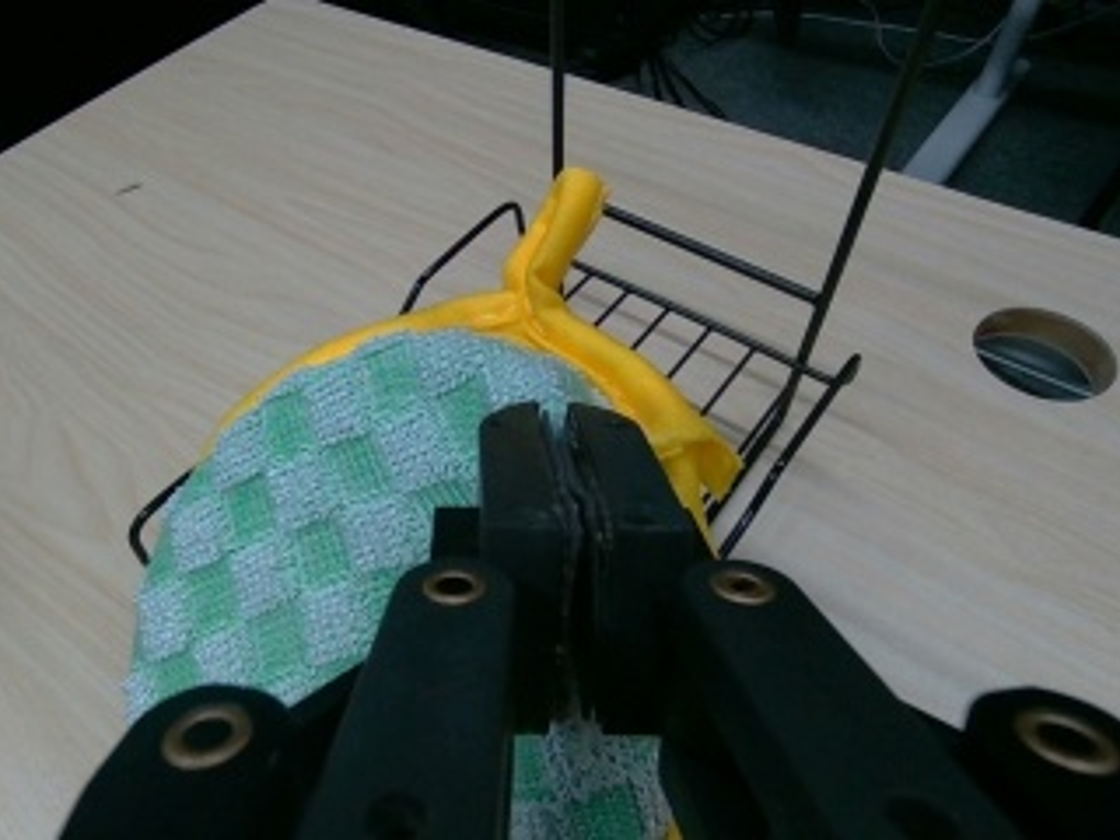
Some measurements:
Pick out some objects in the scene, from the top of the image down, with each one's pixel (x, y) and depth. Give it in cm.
black wire rack: [747, 386], 30.5 cm
green checkered pot holder: [274, 568], 14.1 cm

